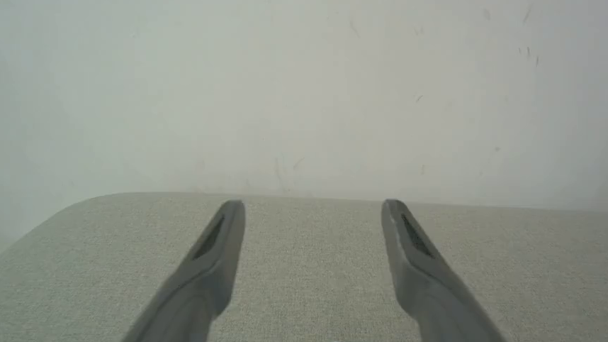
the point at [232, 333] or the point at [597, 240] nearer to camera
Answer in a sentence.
Between the point at [232, 333] and the point at [597, 240], the one more in the foreground is the point at [232, 333].

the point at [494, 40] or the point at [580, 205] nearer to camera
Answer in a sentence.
Between the point at [494, 40] and the point at [580, 205], the one more in the foreground is the point at [494, 40].

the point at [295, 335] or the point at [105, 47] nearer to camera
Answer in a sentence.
Between the point at [295, 335] and the point at [105, 47], the one more in the foreground is the point at [295, 335].

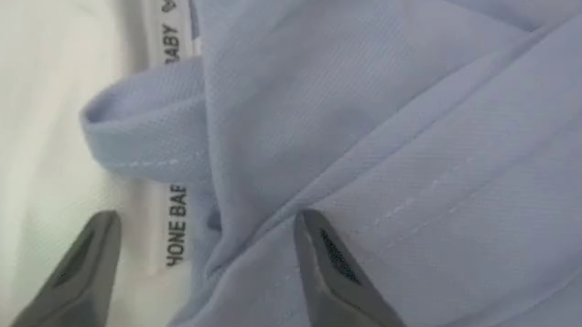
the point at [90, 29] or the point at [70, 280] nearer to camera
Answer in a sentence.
Between the point at [90, 29] and the point at [70, 280], the one more in the foreground is the point at [70, 280].

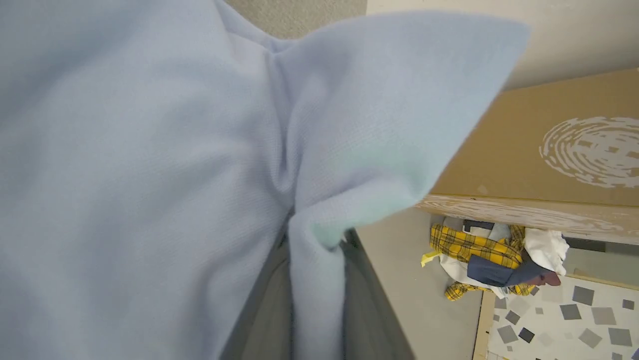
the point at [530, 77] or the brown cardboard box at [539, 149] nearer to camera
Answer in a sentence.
Between the point at [530, 77] and the brown cardboard box at [539, 149], the one more in the foreground is the brown cardboard box at [539, 149].

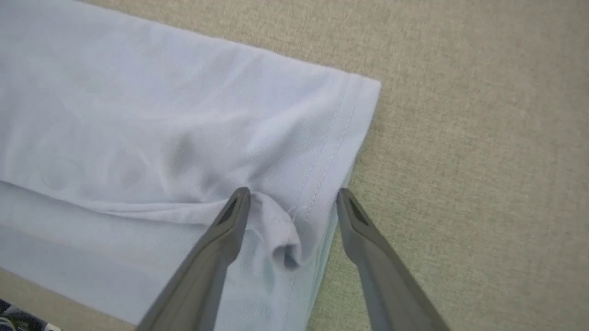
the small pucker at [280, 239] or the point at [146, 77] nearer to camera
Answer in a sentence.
Between the small pucker at [280, 239] and the point at [146, 77], the one more in the foreground is the small pucker at [280, 239].

